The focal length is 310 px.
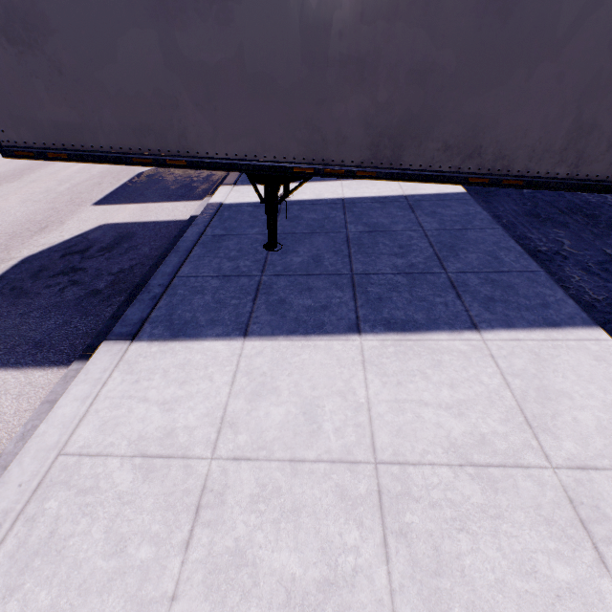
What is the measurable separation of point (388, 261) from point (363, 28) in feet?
8.45

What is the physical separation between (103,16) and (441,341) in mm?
4702

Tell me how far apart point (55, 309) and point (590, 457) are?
20.0 ft

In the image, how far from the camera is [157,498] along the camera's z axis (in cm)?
217

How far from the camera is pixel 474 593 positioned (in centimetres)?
172

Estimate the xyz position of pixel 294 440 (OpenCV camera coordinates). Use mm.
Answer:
(-96, 1074, 2445)

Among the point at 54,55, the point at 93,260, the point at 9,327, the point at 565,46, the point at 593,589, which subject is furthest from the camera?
the point at 93,260

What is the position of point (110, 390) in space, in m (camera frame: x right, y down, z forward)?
(-1.86, 0.80, 2.91)

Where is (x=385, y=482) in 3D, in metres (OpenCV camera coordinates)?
(0.57, 1.26, 2.18)

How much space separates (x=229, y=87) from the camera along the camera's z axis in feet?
11.0

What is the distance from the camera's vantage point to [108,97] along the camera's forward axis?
3.47m

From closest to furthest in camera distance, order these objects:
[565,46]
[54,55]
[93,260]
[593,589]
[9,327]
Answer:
[593,589] < [565,46] < [54,55] < [9,327] < [93,260]

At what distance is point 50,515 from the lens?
2.12 meters

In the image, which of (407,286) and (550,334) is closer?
(550,334)

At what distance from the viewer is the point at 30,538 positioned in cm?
203

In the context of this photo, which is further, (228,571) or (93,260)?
(93,260)

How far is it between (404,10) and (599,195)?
25.8 feet

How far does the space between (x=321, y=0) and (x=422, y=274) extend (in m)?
3.08

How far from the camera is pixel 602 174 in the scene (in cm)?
375

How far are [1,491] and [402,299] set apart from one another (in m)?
3.97

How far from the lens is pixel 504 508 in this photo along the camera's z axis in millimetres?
2021

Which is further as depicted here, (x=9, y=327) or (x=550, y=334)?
(x=9, y=327)

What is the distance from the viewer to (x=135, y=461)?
238 cm
